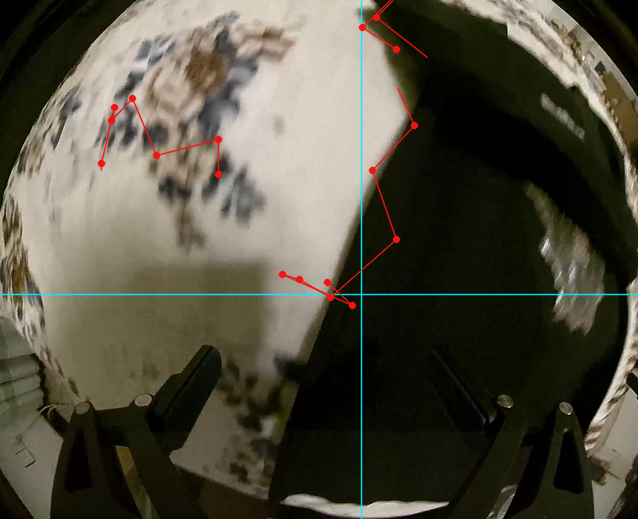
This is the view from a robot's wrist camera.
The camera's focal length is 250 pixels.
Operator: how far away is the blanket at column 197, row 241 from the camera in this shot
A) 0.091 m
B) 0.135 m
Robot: B
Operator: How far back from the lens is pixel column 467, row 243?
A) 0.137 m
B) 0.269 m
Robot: A
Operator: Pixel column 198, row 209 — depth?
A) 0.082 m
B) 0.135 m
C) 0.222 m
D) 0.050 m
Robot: B
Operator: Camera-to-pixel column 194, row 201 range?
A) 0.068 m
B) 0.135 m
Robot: B
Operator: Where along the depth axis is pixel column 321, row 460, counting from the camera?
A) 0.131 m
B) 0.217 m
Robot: A
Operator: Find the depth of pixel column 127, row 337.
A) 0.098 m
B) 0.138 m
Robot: B
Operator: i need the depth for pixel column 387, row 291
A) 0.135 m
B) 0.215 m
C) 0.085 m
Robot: A
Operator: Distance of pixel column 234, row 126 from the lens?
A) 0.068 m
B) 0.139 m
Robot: B
